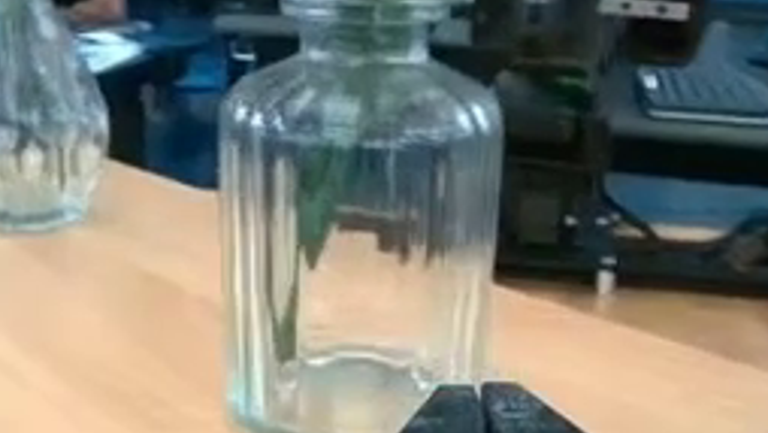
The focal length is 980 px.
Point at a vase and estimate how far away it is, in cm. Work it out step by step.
Position in the image: (358, 125)
Endpoints: (222, 224), (494, 224)
Size in the image = 494 - 222 = 272 px
True size ≈ 6.1 cm
Depth = focal length * true size / size in the image = 980 * 6.1 / 272 = 22.0 cm
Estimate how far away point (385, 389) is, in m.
0.22
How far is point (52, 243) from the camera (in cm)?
35.0
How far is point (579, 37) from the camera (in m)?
0.55
